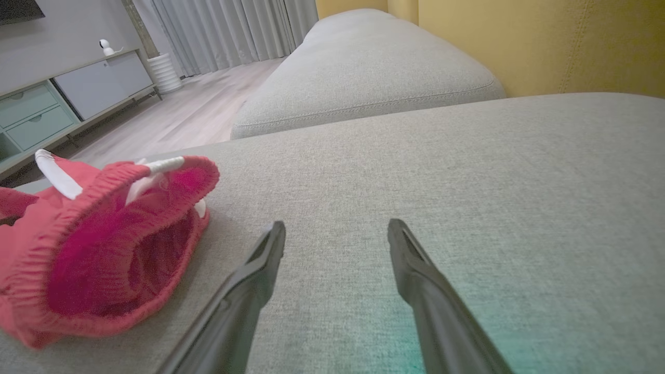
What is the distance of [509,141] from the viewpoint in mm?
208

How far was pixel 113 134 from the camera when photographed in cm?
197.8

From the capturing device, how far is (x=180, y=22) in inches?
121.72

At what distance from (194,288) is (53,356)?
0.270 feet

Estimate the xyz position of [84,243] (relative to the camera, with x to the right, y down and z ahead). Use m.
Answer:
(-0.112, 0.016, 0.112)

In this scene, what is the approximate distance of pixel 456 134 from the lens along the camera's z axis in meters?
0.233

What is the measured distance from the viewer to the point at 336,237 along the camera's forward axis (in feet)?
0.512

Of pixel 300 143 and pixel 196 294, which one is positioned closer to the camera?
pixel 196 294

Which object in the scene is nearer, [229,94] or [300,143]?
[300,143]

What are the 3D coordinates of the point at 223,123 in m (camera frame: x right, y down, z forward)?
(-0.690, -0.533, 1.613)

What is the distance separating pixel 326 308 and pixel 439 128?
211 mm

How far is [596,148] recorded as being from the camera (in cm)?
18.5

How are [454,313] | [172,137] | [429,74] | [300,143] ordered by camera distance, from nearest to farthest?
1. [454,313]
2. [300,143]
3. [429,74]
4. [172,137]

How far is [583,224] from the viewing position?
0.135m

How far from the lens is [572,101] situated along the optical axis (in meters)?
0.269

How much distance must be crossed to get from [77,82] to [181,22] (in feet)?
6.290

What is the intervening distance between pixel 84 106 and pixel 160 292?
2581 millimetres

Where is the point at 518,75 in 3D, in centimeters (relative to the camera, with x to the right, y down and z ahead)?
(35.0, -25.0, 47.0)

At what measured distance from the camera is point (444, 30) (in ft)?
2.797

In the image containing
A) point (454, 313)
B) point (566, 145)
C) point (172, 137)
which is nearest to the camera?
point (454, 313)

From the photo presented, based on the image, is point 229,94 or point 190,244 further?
point 229,94

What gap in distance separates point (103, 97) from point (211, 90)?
857 millimetres

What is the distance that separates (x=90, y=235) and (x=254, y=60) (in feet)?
12.761
